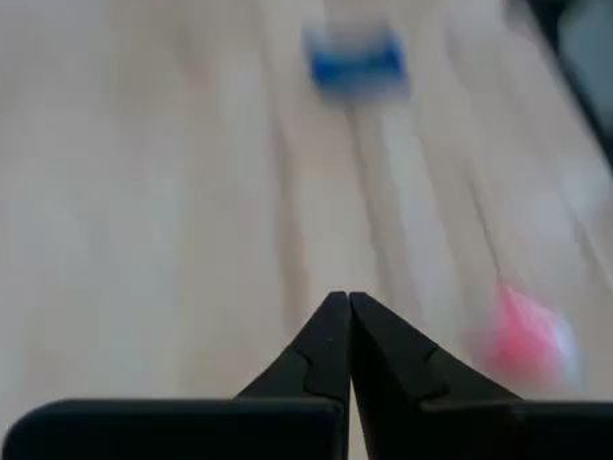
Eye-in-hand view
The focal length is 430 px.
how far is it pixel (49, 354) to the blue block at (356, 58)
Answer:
233 mm
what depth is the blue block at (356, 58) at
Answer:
275 mm
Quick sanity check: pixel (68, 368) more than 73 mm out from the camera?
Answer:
Yes
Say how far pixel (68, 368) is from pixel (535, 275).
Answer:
228 mm
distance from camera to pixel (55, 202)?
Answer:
201 mm
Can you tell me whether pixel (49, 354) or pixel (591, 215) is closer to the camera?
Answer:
Pixel (49, 354)
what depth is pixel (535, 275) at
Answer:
231 mm
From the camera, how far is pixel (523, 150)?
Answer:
279 mm
